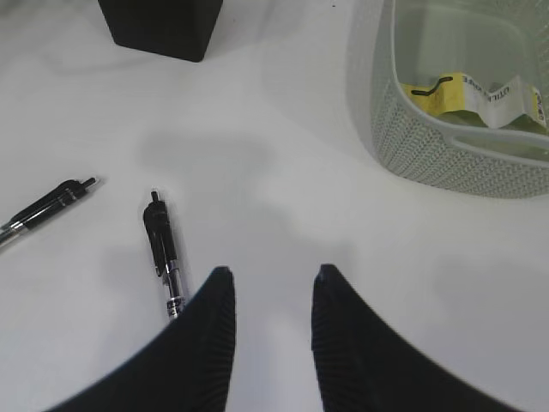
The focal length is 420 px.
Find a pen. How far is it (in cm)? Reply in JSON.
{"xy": [161, 245], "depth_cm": 27.2}
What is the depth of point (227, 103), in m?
0.328
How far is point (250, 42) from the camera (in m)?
0.353
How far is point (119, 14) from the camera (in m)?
0.312
